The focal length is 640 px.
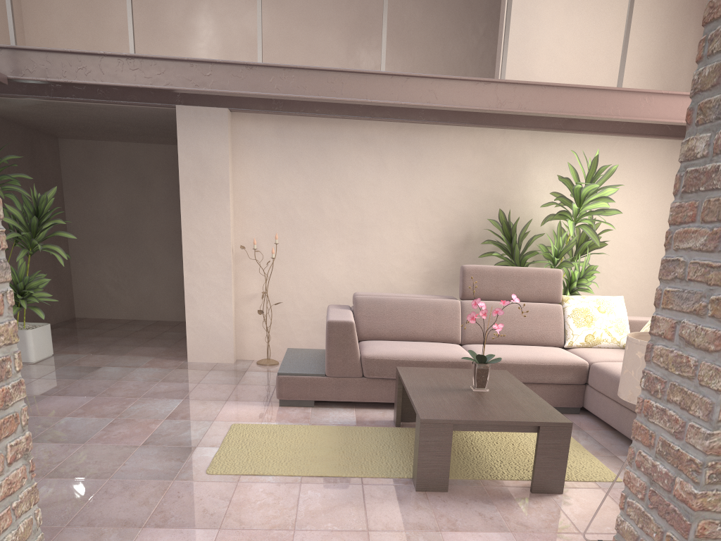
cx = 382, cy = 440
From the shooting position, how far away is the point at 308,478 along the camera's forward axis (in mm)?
3049

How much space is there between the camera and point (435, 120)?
17.4 ft

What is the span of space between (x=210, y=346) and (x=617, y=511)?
12.8 ft

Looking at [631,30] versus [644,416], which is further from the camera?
[631,30]

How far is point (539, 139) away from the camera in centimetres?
540

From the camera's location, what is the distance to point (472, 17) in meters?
6.69

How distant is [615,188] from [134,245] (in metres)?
5.51

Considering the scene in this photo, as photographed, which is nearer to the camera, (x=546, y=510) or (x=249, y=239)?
(x=546, y=510)

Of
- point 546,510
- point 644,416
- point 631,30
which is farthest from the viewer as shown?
point 631,30

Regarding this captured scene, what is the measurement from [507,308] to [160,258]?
4.83 meters

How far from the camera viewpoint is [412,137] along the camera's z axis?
17.5ft

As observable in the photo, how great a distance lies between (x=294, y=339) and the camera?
5777mm

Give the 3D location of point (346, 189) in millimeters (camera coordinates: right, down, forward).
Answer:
(-306, -2133, 5419)

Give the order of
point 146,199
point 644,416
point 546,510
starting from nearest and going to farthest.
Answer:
point 644,416, point 546,510, point 146,199

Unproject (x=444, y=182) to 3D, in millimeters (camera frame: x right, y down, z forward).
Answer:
(534, -2207, 5456)

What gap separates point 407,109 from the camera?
17.2ft

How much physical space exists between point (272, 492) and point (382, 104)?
10.6 feet

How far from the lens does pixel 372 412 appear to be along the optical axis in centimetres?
426

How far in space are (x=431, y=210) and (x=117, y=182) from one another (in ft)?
13.6

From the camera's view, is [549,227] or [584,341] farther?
[549,227]

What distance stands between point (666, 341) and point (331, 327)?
2653 mm

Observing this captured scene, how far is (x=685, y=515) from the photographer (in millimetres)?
1650

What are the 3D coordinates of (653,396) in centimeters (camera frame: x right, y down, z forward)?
(78, -13, 183)
